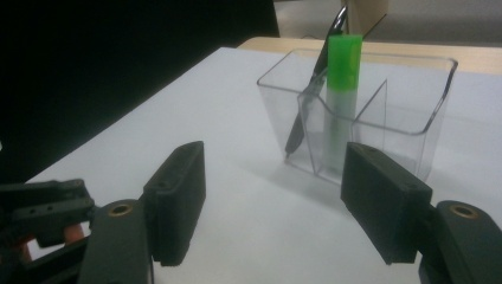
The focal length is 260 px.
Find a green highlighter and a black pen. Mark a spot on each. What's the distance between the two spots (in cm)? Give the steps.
Green highlighter: at (343, 47), depth ≈ 19.1 cm
Black pen: at (297, 139), depth ≈ 23.3 cm
Offset across the image ≈ 7.3 cm
Depth offset = 23.3 − 19.1 = 4.2 cm
Distance = √(offset across the image² + depth offset²) = √(7.3² + 4.2²) = 8.4 cm
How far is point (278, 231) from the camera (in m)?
0.226
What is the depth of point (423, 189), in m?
0.067
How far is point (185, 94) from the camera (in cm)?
47.2
